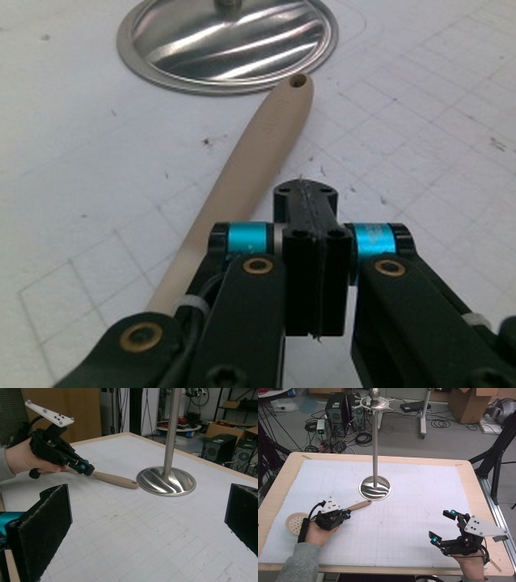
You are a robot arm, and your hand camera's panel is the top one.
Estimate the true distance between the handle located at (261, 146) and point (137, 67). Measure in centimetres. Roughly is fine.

11 cm

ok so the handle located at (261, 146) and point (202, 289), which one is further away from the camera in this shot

The handle located at (261, 146)

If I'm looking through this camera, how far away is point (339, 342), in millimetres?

119 mm

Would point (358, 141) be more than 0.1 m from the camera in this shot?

Yes

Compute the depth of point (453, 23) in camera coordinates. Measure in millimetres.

243 mm

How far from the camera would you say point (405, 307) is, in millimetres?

55 mm

